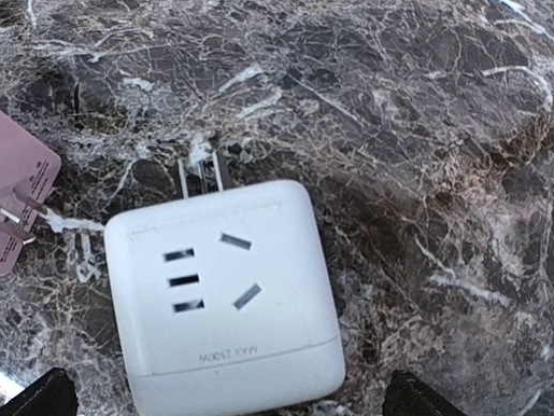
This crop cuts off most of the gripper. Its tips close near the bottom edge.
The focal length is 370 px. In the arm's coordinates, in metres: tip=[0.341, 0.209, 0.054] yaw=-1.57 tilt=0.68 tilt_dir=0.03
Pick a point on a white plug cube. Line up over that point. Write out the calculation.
White plug cube: pixel (224, 294)
Going straight down, the gripper lands at: (230, 396)
Gap right in the image ≈ -0.001 m
Gap up in the image ≈ 0.029 m
Image right, in the arm's axes = (cos(yaw), sin(yaw)) = (cos(-1.57), sin(-1.57)) = (0.001, -1.000)
Image up, in the arm's axes = (-sin(yaw), cos(yaw)) = (1.000, 0.001)
Move = gap right × image right + gap up × image up = -0.001 × (0.001, -1.000) + 0.029 × (1.000, 0.001) = (0.029, 0.001) m
New position = tip + move = (0.341, 0.209) + (0.029, 0.001) = (0.370, 0.210) m
Distance to move = √(0.029² + 0.001²) = 0.029 m
Lined up to begin with (within 0.02 m)? 0.029 ≥ 0.02, so no
